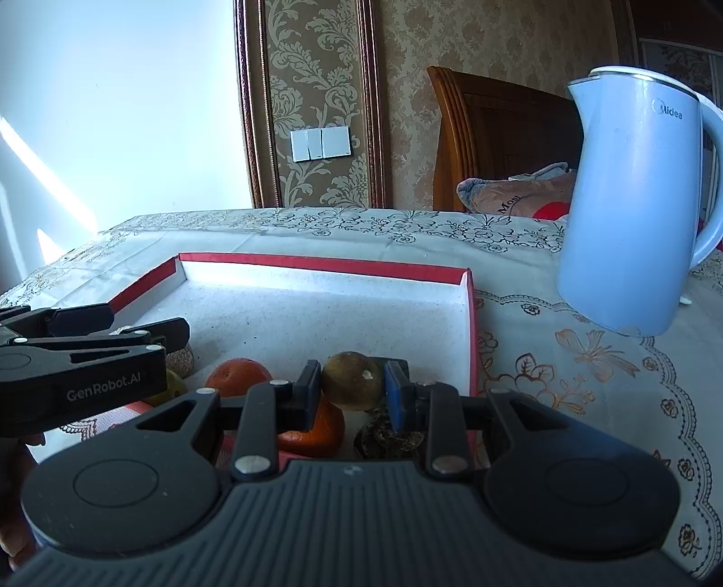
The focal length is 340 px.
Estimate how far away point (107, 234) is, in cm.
62.0
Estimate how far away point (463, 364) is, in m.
0.22
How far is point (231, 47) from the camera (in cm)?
69.9
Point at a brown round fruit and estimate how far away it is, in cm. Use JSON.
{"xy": [352, 382], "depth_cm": 13.1}
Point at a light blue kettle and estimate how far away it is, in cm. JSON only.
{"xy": [631, 247], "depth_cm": 21.0}
